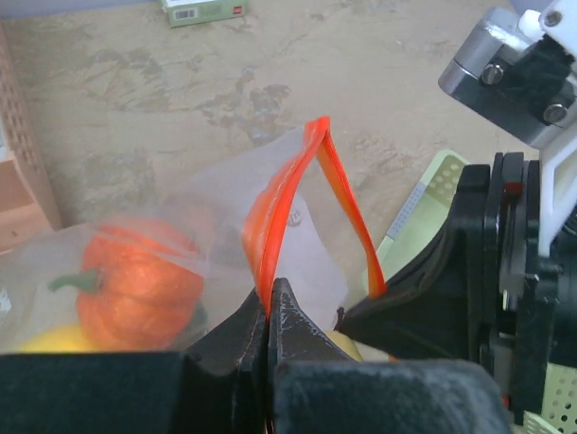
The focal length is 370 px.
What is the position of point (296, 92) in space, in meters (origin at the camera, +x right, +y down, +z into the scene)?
(0.011, -0.173, 0.516)

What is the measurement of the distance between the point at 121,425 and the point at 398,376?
0.023 meters

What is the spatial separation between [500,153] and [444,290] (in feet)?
0.213

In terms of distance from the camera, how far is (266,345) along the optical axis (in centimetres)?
8.4

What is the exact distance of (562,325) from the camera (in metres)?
0.125

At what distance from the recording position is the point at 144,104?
461 mm

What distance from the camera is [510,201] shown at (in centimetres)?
13.3

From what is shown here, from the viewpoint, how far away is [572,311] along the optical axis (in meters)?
0.123

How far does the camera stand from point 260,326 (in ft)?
0.307

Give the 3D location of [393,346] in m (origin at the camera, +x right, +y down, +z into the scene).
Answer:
(0.057, 0.070, 0.196)

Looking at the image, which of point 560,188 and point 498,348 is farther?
point 498,348

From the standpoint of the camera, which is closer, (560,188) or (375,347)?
(560,188)

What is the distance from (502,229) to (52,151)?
1.498ft

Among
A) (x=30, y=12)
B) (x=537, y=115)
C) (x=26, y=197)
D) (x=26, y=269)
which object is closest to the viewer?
(x=537, y=115)

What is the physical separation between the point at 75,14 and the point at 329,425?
1.992ft

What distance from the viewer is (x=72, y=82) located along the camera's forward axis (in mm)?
451

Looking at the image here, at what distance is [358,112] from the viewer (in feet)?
1.729

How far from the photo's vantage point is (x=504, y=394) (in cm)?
14.3

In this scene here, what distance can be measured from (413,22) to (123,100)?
0.482 meters

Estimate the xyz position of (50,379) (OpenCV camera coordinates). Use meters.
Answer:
(-0.021, 0.014, 0.032)

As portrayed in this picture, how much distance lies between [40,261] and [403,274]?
328 millimetres

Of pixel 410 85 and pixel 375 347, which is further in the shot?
pixel 410 85

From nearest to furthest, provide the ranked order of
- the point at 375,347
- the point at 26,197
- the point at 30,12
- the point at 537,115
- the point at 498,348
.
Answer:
the point at 537,115
the point at 498,348
the point at 375,347
the point at 26,197
the point at 30,12
